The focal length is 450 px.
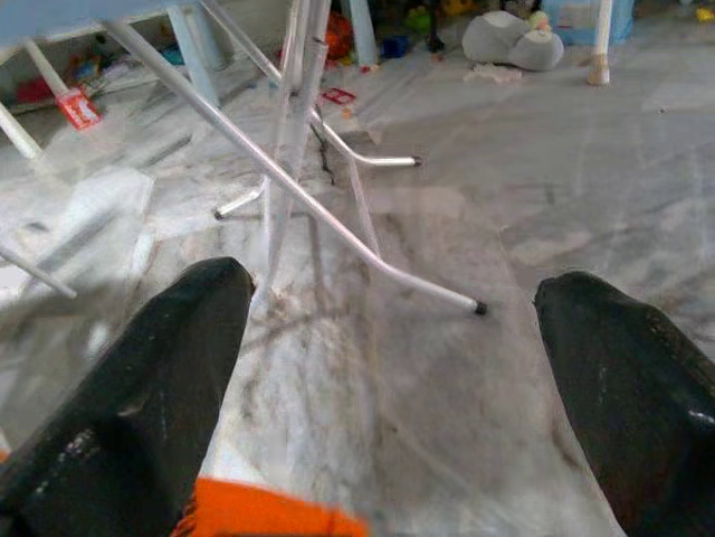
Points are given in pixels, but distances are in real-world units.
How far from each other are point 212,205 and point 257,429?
729mm

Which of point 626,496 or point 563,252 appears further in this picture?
point 563,252

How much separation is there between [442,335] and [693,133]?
887 millimetres

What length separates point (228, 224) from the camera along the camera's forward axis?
4.130 ft

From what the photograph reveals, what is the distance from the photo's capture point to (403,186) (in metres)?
1.224

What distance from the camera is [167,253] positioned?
122.6 centimetres

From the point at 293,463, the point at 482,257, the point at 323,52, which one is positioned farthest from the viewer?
the point at 482,257

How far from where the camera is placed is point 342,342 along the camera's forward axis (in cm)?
93.0

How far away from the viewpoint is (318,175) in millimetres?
1323

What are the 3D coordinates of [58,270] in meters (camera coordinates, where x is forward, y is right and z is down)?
(1.266, -0.850, 0.016)

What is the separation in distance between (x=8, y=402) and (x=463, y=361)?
982 millimetres

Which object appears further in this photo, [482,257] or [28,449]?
[482,257]

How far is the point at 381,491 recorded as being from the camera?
29.06 inches

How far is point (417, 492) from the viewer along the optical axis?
727mm

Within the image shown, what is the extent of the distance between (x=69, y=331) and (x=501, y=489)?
40.39 inches

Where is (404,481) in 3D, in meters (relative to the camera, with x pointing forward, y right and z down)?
(0.741, 0.076, 0.358)

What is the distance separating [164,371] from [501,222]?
107.9 centimetres

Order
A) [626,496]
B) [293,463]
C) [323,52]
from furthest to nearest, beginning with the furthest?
[293,463]
[323,52]
[626,496]

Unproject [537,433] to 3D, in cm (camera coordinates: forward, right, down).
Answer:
(75.2, 29.9, 28.3)

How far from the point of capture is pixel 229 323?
0.090 metres

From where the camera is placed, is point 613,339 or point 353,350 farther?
point 353,350

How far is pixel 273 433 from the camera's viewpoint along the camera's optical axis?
2.734ft

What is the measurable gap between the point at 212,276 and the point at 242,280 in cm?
1.3
